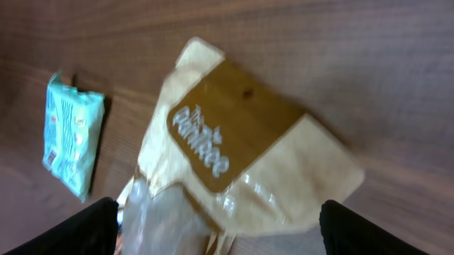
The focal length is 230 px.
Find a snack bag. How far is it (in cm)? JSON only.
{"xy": [235, 144], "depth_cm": 12.2}
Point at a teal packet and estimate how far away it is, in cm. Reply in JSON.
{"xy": [74, 108], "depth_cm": 22.1}
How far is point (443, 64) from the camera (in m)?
0.118
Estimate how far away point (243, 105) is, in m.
0.131
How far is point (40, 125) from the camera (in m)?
0.309
